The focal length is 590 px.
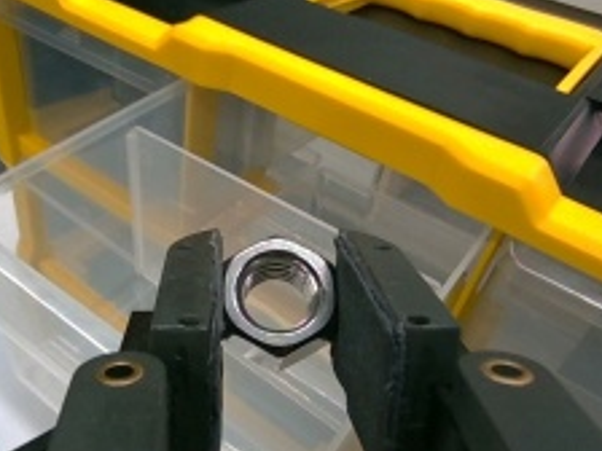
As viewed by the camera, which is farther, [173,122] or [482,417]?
[173,122]

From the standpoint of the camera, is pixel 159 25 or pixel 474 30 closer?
pixel 159 25

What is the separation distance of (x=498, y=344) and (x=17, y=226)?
0.522 feet

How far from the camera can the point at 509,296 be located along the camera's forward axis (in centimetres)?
18.5

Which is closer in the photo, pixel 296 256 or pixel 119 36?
pixel 296 256

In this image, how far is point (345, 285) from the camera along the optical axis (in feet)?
0.310

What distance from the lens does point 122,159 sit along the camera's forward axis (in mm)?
200

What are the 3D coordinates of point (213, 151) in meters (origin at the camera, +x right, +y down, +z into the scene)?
(-0.036, -0.030, 0.237)

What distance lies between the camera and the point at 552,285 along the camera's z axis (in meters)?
0.169

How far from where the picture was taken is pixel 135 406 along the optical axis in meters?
0.061

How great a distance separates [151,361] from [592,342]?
14.6 centimetres

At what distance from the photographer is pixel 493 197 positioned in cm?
16.4

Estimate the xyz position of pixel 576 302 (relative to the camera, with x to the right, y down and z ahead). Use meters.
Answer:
(0.074, 0.021, 0.168)

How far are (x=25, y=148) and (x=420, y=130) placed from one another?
0.230 m

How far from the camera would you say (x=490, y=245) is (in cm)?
17.6

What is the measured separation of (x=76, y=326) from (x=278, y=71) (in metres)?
0.107

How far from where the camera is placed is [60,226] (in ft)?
0.630

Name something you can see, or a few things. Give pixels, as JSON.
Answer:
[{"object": "steel nut", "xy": [275, 291]}]
